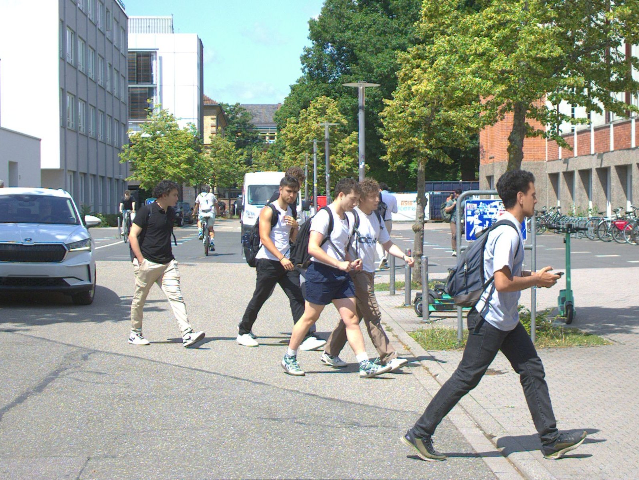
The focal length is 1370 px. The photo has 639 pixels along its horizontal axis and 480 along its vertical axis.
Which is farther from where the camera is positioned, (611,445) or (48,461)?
(611,445)

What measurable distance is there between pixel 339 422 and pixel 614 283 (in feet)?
51.4

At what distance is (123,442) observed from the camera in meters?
8.83

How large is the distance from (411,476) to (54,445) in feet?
7.74

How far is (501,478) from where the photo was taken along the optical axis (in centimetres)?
798

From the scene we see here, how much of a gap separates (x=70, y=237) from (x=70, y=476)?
11123mm

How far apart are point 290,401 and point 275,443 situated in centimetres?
211

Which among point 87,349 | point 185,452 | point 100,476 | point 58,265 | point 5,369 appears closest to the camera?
point 100,476

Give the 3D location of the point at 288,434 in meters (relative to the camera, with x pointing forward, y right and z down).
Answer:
(9.32, -0.21, 1.31)

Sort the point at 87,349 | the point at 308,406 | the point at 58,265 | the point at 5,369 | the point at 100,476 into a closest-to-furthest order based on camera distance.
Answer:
the point at 100,476
the point at 308,406
the point at 5,369
the point at 87,349
the point at 58,265

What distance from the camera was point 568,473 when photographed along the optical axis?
8.08 metres

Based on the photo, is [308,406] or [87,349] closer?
[308,406]

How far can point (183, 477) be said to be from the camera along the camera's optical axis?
7.77 m

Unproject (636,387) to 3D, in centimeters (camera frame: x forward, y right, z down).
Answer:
(1168, 269, 124)

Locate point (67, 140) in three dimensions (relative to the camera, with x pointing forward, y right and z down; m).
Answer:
(71.94, -13.26, -5.19)

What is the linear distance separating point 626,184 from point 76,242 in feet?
114

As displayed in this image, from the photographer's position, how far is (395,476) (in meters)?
8.00

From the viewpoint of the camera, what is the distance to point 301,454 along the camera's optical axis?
28.3ft

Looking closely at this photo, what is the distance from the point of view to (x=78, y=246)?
18.5 metres

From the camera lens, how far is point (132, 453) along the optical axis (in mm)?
8458

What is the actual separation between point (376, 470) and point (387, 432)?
135 cm

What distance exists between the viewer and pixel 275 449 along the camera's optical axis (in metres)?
8.73

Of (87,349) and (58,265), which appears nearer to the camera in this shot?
(87,349)
